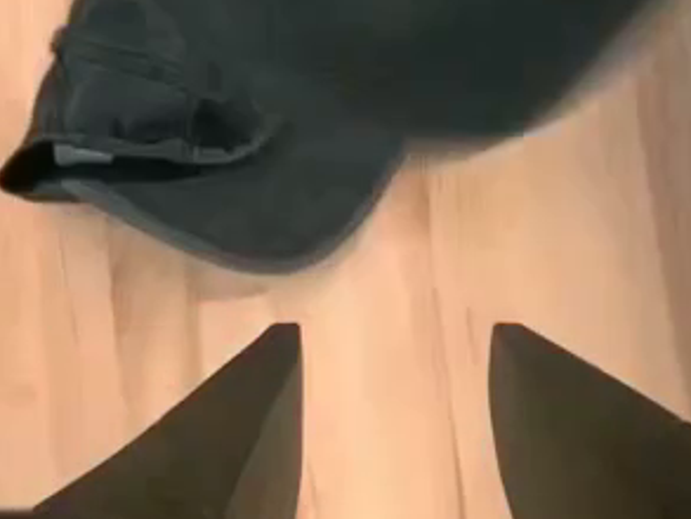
Which has the larger distance to the camera, point (20,206) or point (487,501)? Answer: point (20,206)
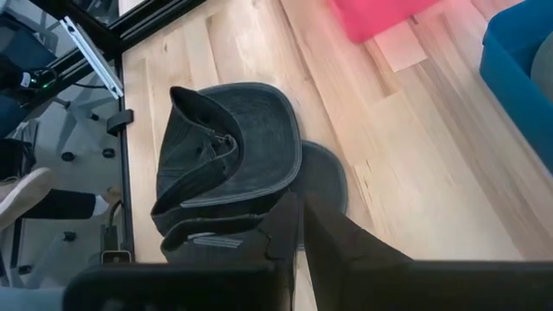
Which has the larger distance to the camera, point (32,93) or point (429,127)? Answer: point (32,93)
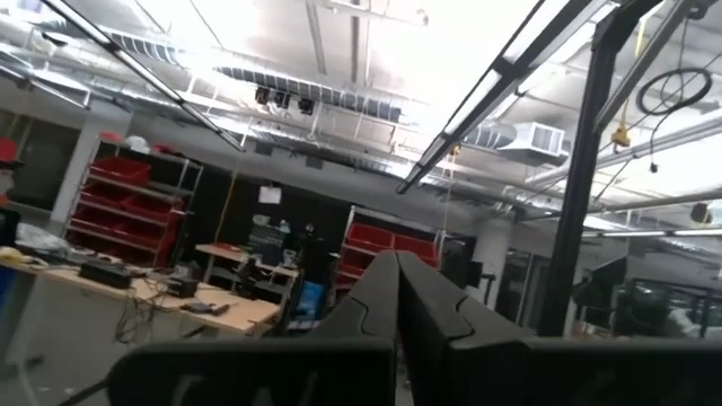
Which has the larger distance to the camera, point (319,162) or point (516,139)? Answer: point (319,162)
